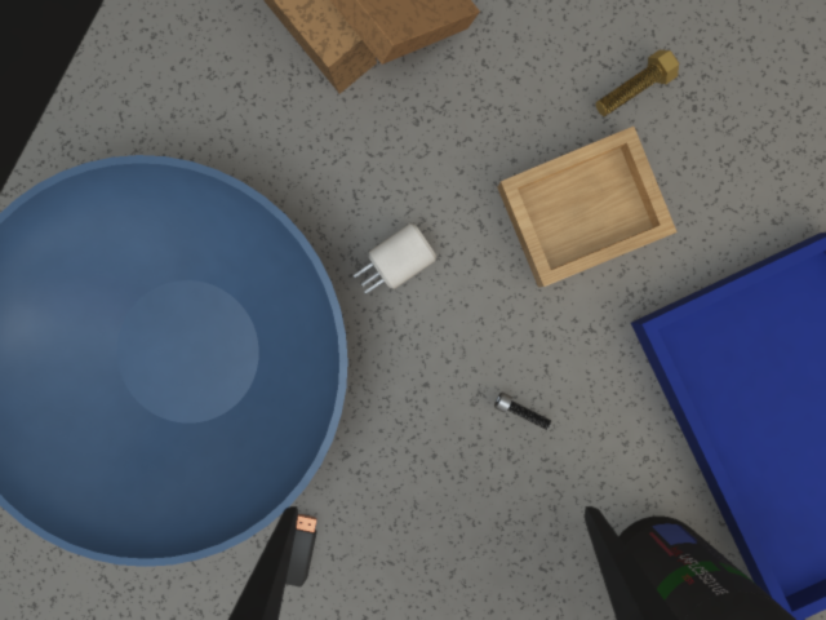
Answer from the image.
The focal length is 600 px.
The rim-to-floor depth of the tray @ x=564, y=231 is 13 mm.
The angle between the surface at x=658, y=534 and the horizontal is 90°.
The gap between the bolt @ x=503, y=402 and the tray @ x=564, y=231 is 75 mm.
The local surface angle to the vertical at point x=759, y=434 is 90°.
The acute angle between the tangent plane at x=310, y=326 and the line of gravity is 46°.
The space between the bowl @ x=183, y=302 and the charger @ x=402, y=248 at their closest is 33 mm.
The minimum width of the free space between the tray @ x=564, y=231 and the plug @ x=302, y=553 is 221 mm.
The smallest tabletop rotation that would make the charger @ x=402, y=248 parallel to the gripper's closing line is 35°.
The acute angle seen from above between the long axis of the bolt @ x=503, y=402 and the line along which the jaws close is 26°.
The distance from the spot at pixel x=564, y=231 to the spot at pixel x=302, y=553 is 282 mm.
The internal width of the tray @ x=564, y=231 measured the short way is 58 mm.
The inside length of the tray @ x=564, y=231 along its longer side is 76 mm.
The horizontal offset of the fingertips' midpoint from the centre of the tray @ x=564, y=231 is 153 mm.
